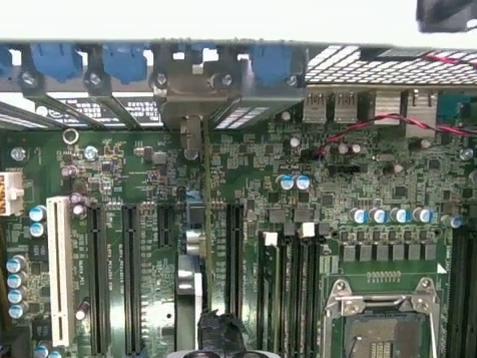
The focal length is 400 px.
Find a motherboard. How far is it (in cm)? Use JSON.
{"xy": [324, 250], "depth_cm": 24.3}
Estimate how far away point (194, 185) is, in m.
0.235
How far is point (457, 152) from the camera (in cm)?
24.3
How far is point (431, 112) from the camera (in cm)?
21.0
